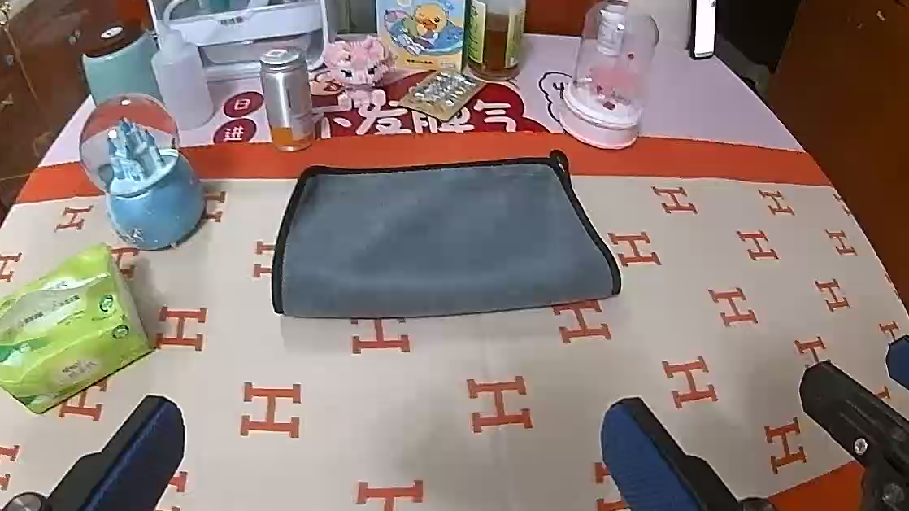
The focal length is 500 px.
Operator: If the green tissue pack is ranked as less distant from the camera than the bottle @ (x=496, y=22), is that ranking wrong or correct?
Robot: correct
Operator: If you tore the picture into two strips with a vertical tear separating the green tissue pack from the bottle @ (x=496, y=22), which strip would the green tissue pack be on, the right or left strip?
Robot: left
Operator: Sorting by position in the frame with the highest in the image listed first, which of the green tissue pack or the bottle @ (x=496, y=22) comes first?
Robot: the bottle
Operator: A tray lid slides in from the camera's right side. Which is hidden last: the bottle @ (x=496, y=22) or the green tissue pack?
Robot: the green tissue pack
Operator: If the two objects were slid sideways until they lined up along the camera's line of sight, which would block the other from view, the green tissue pack or the bottle @ (x=496, y=22)?
Robot: the green tissue pack
